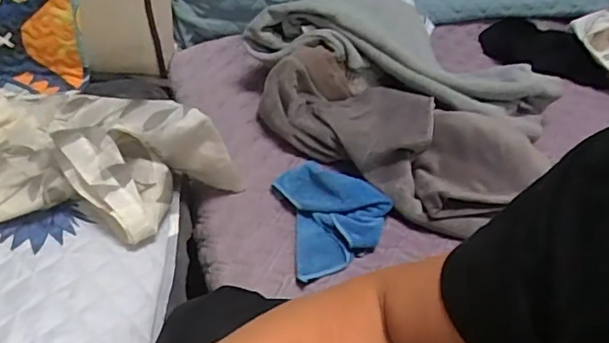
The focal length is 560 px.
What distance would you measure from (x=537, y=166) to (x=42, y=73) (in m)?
0.767

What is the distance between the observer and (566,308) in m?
0.266

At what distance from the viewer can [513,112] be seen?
0.849m

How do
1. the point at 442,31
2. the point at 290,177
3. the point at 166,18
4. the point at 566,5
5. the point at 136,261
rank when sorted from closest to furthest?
the point at 136,261 < the point at 290,177 < the point at 166,18 < the point at 442,31 < the point at 566,5

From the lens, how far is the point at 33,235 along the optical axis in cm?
63.9

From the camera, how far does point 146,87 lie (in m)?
0.936

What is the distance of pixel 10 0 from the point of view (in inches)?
33.95

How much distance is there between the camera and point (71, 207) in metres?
0.674

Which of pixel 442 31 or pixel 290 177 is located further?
pixel 442 31

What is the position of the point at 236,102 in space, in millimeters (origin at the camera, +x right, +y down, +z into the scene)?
(-109, -110, 898)

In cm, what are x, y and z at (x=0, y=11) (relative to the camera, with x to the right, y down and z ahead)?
(-46.9, -24.7, 86.7)

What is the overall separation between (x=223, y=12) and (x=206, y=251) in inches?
18.43

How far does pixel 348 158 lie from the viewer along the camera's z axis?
0.743 metres

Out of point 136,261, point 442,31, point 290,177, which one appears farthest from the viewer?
point 442,31

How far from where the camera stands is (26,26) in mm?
881

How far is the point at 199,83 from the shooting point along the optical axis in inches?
36.50

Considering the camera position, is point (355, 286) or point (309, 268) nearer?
point (355, 286)

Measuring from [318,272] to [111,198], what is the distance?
246 mm

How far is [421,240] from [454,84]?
0.885ft

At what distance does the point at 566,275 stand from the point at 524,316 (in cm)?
3.6

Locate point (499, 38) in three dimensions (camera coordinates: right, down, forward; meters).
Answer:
(0.379, -0.258, 1.091)

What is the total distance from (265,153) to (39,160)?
0.287 meters

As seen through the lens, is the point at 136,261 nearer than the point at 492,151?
Yes
